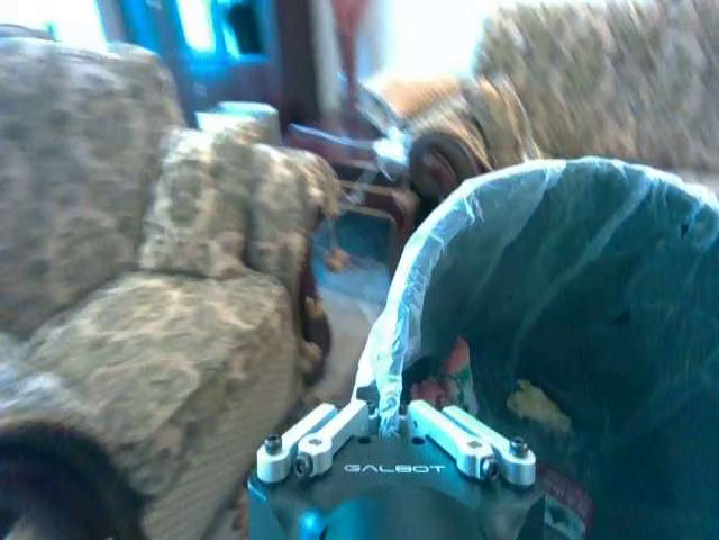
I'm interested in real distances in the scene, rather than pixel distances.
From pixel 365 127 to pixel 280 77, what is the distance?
2.167 feet

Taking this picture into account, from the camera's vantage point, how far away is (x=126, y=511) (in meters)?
0.742

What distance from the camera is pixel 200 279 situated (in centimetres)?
110.9

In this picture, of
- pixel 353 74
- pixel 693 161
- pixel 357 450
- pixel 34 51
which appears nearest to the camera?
pixel 357 450

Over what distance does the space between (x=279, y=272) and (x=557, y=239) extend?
100.3 centimetres

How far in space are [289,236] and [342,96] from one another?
139.3 centimetres

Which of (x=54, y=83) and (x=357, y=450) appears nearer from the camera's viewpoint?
(x=357, y=450)

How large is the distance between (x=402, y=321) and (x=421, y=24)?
2234 mm

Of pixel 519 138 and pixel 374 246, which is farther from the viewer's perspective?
pixel 374 246

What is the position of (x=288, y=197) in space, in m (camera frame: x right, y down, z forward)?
(-0.241, -0.175, 1.138)

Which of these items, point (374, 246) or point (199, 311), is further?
point (374, 246)

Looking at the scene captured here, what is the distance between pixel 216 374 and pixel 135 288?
401 millimetres

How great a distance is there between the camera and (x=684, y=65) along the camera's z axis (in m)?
1.428

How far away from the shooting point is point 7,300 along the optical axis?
0.993m

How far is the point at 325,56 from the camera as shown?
97.12 inches

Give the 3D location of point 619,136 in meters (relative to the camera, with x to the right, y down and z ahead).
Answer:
(1.085, -0.434, 1.553)

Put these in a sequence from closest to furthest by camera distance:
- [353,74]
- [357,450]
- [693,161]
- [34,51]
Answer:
[357,450] → [34,51] → [693,161] → [353,74]

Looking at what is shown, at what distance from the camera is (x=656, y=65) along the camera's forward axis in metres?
1.470

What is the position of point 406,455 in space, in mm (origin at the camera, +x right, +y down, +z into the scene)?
(16, 53, 141)

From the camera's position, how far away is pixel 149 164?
3.925ft

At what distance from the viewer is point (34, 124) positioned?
40.62 inches

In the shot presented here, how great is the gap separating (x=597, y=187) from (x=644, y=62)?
1.716 metres

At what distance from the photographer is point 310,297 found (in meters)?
1.277
